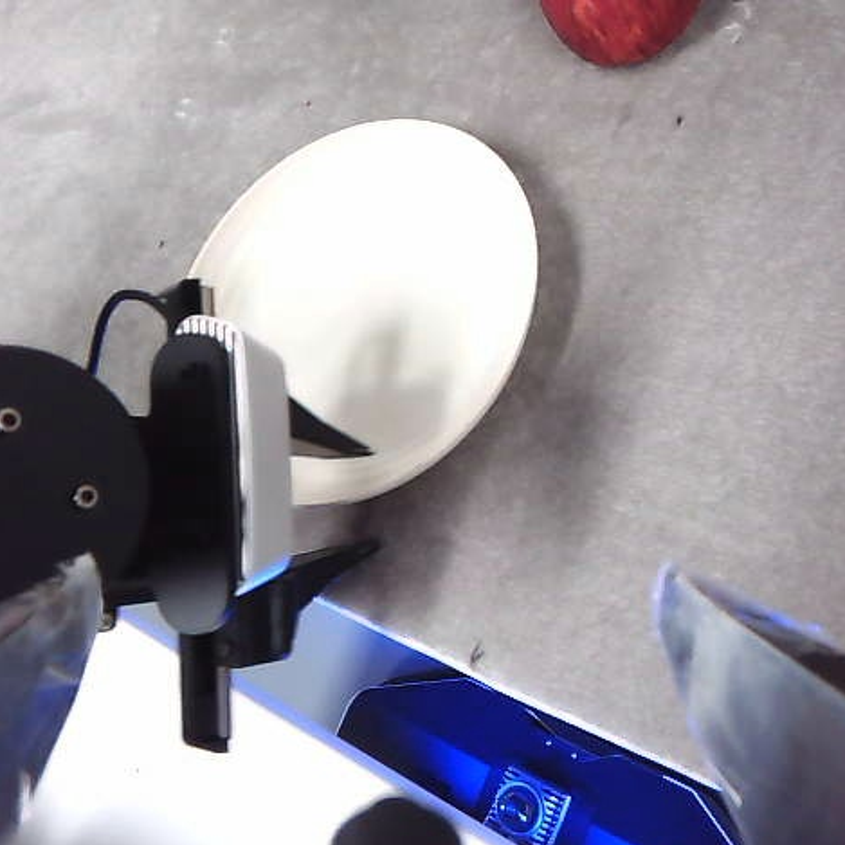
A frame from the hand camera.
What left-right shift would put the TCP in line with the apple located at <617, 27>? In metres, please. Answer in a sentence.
I need to move sideways to line up with the apple located at <617, 27>, and the move is 0.098 m right.

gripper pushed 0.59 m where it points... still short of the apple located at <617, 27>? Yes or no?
no

